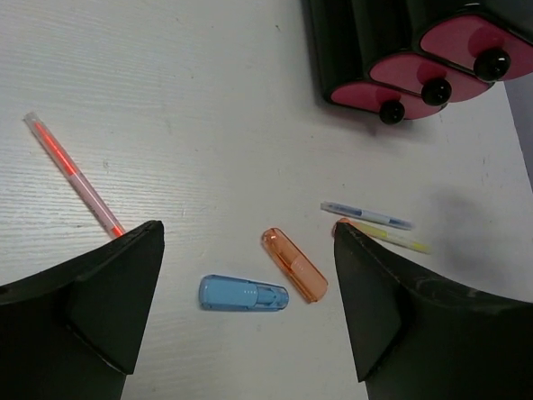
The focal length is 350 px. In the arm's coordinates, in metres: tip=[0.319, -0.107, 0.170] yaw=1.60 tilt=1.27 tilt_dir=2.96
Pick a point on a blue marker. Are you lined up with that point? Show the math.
Blue marker: pixel (223, 294)
Where the gripper would land if it went straight down: (143, 265)
Error right in the picture ≈ 0.064 m
Error up in the picture ≈ -0.020 m
Picture right, in the arm's axes = (cos(yaw), sin(yaw)) = (cos(1.60), sin(1.60)) = (-0.029, 1.000)
Picture up, in the arm's axes = (-sin(yaw), cos(yaw)) = (-1.000, -0.029)
Move = error right · picture right + error up · picture up = 0.064 · (-0.029, 1.000) + (-0.020) · (-1.000, -0.029) = (0.018, 0.065) m
New position = tip + move = (0.319, -0.107) + (0.018, 0.065) = (0.337, -0.042) m
Length of the move = √(0.018² + 0.065²) = 0.067 m
Lined up (within 0.02 m)? 0.067 ≥ 0.02, so no
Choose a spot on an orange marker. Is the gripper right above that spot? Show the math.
Orange marker: pixel (51, 145)
Where the gripper would land if it went straight down: (143, 265)
Error right in the picture ≈ -0.077 m
Error up in the picture ≈ 0.081 m
Picture right, in the arm's axes = (cos(yaw), sin(yaw)) = (cos(1.60), sin(1.60)) = (-0.029, 1.000)
Picture up, in the arm's axes = (-sin(yaw), cos(yaw)) = (-1.000, -0.029)
Move = error right · picture right + error up · picture up = -0.077 · (-0.029, 1.000) + 0.081 · (-1.000, -0.029) = (-0.079, -0.079) m
New position = tip + move = (0.319, -0.107) + (-0.079, -0.079) = (0.240, -0.186) m
Length of the move = √((-0.079)² + (-0.079)²) = 0.112 m
Lined up (within 0.02 m)? 0.112 ≥ 0.02, so no
